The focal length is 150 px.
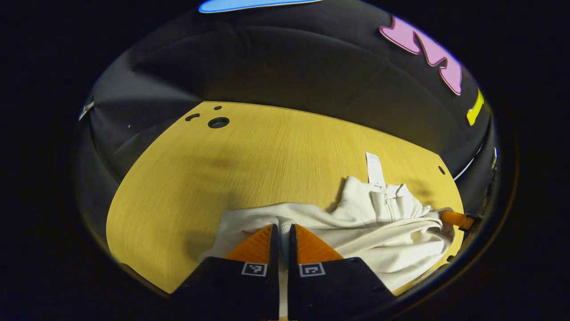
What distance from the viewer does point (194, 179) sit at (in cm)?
19.9

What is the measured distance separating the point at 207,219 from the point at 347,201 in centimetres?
20.3

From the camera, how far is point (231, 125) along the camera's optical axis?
0.309 metres

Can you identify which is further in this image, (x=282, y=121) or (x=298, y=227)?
(x=282, y=121)

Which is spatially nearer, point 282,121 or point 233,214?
point 233,214

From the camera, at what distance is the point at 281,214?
0.544ft

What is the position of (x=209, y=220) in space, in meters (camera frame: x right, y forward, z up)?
(-0.102, 0.161, -0.088)

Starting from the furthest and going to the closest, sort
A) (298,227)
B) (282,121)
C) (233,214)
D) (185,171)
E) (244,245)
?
1. (282,121)
2. (185,171)
3. (233,214)
4. (298,227)
5. (244,245)

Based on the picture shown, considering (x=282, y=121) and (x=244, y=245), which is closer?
(x=244, y=245)

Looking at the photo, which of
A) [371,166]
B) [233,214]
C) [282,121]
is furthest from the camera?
[282,121]

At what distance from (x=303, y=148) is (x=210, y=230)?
0.231 metres

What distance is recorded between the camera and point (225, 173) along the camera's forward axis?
0.218m

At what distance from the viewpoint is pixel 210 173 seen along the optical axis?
8.38 inches

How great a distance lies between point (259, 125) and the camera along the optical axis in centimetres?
32.0

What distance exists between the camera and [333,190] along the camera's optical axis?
223 millimetres

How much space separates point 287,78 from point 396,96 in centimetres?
27.5

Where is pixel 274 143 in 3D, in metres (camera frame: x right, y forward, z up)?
(-0.021, 0.281, 0.046)

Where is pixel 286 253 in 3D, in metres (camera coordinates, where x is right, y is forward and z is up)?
(0.001, 0.097, -0.085)

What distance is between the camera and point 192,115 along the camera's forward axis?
0.330 meters

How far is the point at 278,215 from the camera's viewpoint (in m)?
0.163

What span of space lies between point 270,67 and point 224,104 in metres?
0.203

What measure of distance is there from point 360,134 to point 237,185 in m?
0.342

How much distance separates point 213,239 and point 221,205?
0.188 ft
